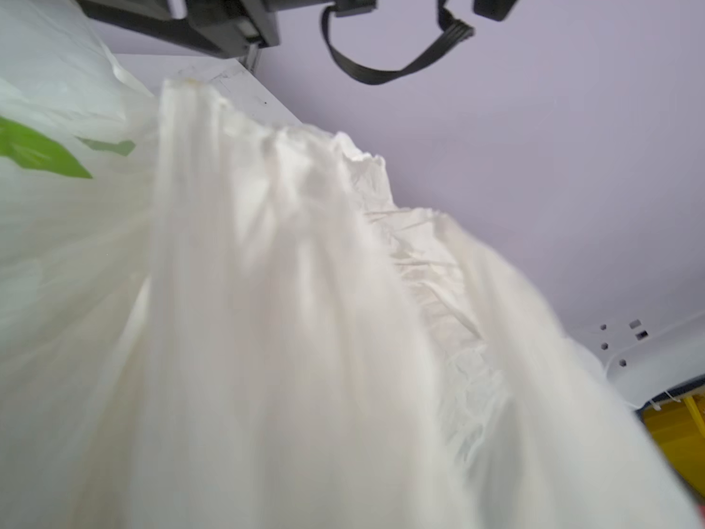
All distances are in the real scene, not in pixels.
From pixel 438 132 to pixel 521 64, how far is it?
0.155 m

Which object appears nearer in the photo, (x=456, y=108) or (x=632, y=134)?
(x=632, y=134)

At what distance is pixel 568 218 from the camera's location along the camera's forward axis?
0.574m

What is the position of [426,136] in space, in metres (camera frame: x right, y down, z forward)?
(0.140, -0.230, 0.621)

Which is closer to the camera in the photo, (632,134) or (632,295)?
(632,134)

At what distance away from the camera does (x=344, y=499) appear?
0.217ft

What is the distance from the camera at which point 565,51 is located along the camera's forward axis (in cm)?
48.0

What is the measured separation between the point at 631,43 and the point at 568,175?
17.3 cm

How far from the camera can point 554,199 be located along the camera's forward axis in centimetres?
57.0

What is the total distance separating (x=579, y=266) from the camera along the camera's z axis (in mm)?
600

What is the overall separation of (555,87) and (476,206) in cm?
21.0

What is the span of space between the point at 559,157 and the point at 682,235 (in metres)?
0.204

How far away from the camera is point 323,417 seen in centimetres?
17.1

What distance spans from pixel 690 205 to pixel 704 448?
35.6 centimetres

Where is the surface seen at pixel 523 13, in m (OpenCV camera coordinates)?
(0.251, -0.348, 0.482)

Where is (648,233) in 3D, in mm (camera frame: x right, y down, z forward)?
(462, -47, 534)

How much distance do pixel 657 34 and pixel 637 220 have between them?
9.51 inches

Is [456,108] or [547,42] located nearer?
[547,42]

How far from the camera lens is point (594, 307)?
619 mm

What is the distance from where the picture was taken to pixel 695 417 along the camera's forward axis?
22.00 inches

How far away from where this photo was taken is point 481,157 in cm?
59.4
